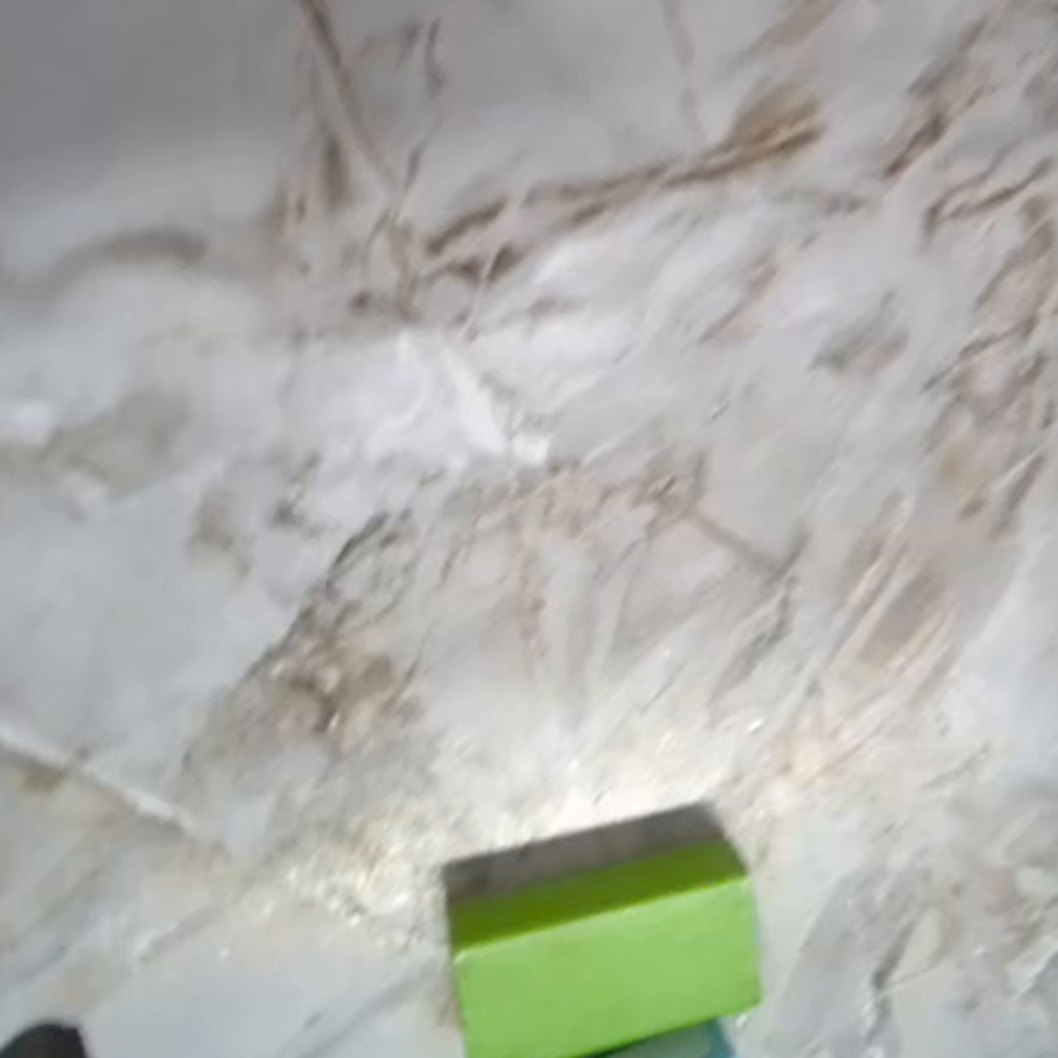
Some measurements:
Prompt: How long is the green block near (603, 958) physically?
[a] 2.3 inches
[b] 4.3 inches
[c] 14.4 inches
[d] 7.9 inches
Response: a

Prompt: How far away from the viewer does the green block near (603, 958) sit?
[a] 8.5 inches
[b] 5.8 inches
Response: a

